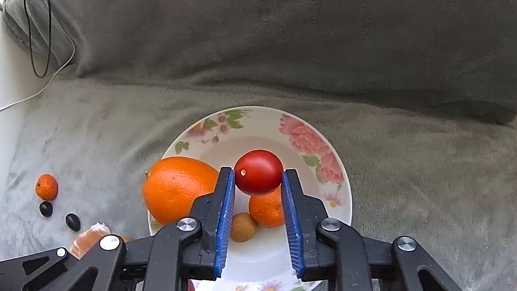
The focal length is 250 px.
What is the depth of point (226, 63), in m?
0.277
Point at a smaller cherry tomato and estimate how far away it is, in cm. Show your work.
Position in the image: (258, 168)
Endpoints: (258, 149), (258, 195)
Span in pixels = 195 − 149 = 46 px
True span ≈ 2.3 cm
Depth = focal length × true span / span in pixels = 250 × 2.3 / 46 = 12.5 cm
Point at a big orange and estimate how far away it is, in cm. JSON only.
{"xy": [174, 181], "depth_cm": 17.4}
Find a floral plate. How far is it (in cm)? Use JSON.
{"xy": [258, 278], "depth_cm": 17.7}
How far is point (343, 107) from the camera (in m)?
0.242
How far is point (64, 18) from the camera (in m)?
0.266
